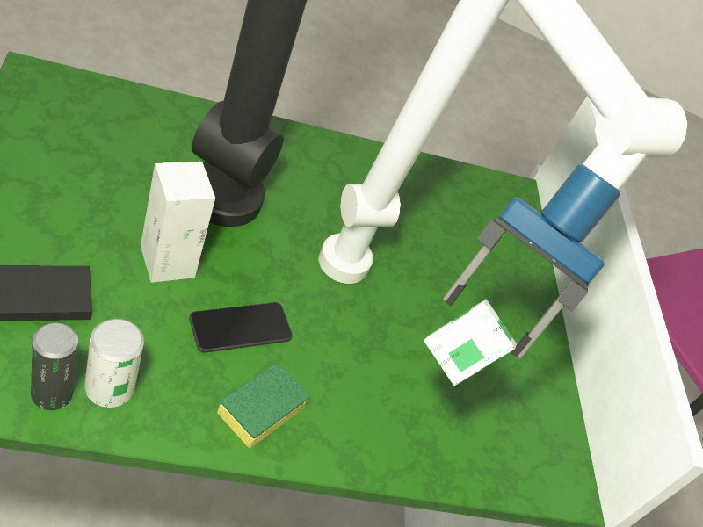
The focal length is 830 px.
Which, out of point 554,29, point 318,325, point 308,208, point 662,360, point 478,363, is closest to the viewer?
point 554,29

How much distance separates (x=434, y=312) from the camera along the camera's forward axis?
1.414 metres

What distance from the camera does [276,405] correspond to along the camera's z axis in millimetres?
1166

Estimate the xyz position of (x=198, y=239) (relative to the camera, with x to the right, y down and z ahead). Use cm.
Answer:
(-22.7, -3.6, 123.4)

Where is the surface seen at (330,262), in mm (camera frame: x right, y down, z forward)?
(-34, -2, 1371)

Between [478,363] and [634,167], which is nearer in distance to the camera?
[634,167]

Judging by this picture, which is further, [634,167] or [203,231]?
[203,231]

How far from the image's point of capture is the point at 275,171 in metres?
1.517

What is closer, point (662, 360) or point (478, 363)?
point (478, 363)

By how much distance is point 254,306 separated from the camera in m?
1.296

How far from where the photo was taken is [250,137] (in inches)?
50.47

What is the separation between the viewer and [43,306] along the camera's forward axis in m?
1.169

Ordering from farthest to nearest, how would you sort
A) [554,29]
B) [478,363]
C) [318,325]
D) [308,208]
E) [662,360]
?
1. [308,208]
2. [318,325]
3. [662,360]
4. [478,363]
5. [554,29]

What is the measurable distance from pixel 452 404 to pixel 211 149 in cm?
54.9

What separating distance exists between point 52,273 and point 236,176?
314mm

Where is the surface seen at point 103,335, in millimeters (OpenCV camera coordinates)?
(-314, 91, 1052)

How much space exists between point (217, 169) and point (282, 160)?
22.3 cm

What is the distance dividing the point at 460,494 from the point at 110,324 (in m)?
0.550

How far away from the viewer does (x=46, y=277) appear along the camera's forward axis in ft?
3.941

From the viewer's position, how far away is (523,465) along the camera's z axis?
4.159 feet

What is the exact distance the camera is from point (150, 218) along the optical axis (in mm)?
1236

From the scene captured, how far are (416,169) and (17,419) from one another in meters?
0.885

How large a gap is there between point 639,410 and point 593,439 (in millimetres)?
127
